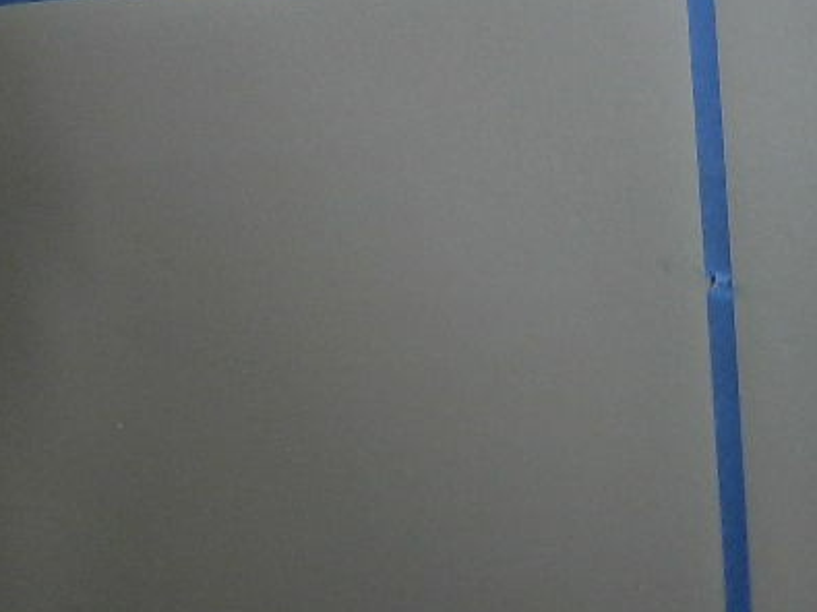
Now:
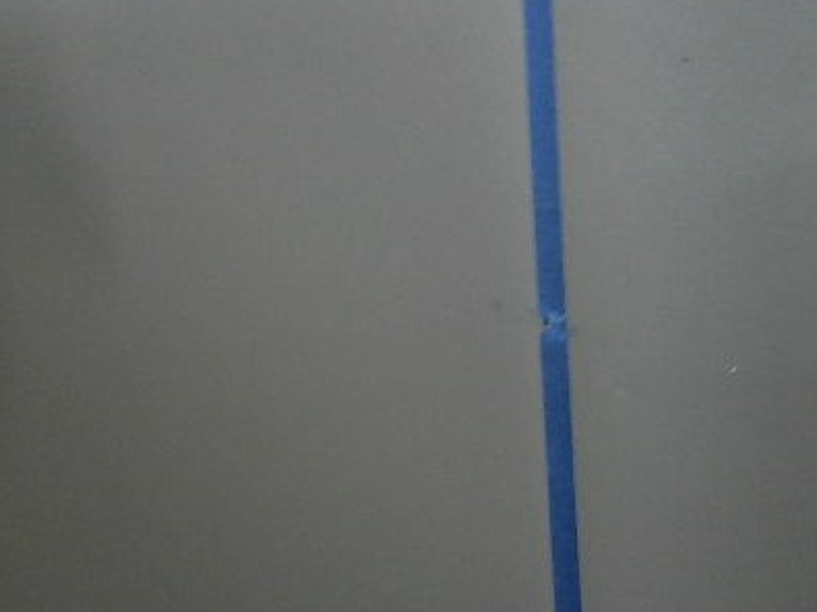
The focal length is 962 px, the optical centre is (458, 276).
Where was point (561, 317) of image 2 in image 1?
[727, 276]
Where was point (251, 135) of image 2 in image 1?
[433, 115]
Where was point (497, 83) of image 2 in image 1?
[662, 61]
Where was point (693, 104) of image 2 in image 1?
out of view
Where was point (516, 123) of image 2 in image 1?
[679, 97]
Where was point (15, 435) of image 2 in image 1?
[215, 398]
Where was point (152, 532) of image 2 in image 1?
[341, 487]
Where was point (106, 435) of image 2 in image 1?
[299, 396]
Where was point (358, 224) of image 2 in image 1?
[533, 195]
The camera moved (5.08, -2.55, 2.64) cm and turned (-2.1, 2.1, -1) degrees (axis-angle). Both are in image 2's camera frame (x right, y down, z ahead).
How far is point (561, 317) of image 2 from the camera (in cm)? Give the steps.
Same point in image 1: (727, 276)
Lens distortion: small
Corrected for the turn = (727, 276) rotated by (2.1, -2.1, 1) degrees = (690, 245)
Disparity in x = 690 - 561 = 129 px
Pixels from centre = 690 - 458 = 232 px
Depth = (focal length × move right - pixels from centre × move ahead) / disparity = (962 × 5.08 - 232 × 2.64) / 129 = (4886.96 - 612.48) / 129 = 4274.48 / 129 = 33.1 cm
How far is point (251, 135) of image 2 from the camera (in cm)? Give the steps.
Same point in image 1: (433, 115)
Lens distortion: small
Corrected for the turn = (433, 115) rotated by (2.1, -2.1, 1) degrees = (401, 78)
Disparity in x = 401 - 251 = 150 px
Pixels from centre = 401 - 458 = -57 px
Depth = (focal length × move right - pixels from centre × move ahead) / disparity = (962 × 5.08 - (-57) × 2.64) / 150 = (4886.96 - (-150.48)) / 150 = 5037.44 / 150 = 33.6 cm
